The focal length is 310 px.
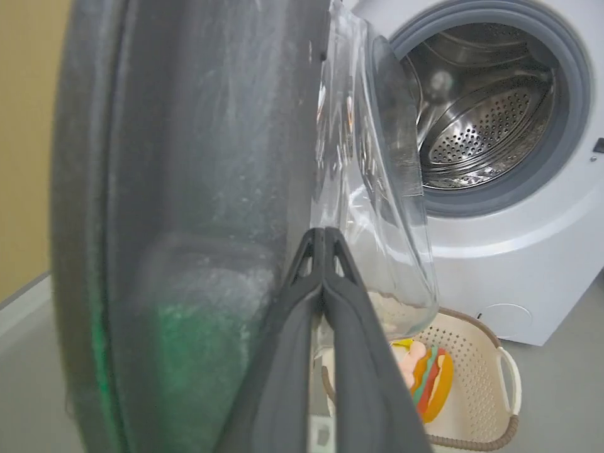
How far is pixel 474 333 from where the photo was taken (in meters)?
0.547

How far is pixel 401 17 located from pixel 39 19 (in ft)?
2.315

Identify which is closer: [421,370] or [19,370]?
[421,370]

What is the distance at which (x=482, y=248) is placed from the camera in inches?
21.44

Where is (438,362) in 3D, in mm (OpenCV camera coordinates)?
(246, 248, 542)

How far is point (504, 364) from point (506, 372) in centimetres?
1.7

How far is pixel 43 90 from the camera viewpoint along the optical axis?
25.54 inches

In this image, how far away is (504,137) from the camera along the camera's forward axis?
69.9 centimetres

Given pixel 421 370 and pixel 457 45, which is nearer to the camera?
pixel 421 370

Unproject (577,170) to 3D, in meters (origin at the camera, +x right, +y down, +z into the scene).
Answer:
(0.428, -0.087, 0.430)

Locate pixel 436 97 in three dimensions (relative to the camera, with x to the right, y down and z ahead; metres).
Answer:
(0.346, -0.337, 0.757)

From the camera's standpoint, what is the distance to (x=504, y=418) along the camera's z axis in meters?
0.419

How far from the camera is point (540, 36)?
0.354 m

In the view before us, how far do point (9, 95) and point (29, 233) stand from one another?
0.957 feet

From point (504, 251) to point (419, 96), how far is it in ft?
1.476

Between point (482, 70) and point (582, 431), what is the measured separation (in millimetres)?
783

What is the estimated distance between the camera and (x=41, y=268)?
757 mm

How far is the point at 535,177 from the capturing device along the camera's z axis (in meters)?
0.457

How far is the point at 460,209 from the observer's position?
0.527m

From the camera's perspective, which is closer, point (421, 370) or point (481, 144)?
point (421, 370)

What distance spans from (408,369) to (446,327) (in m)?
0.114
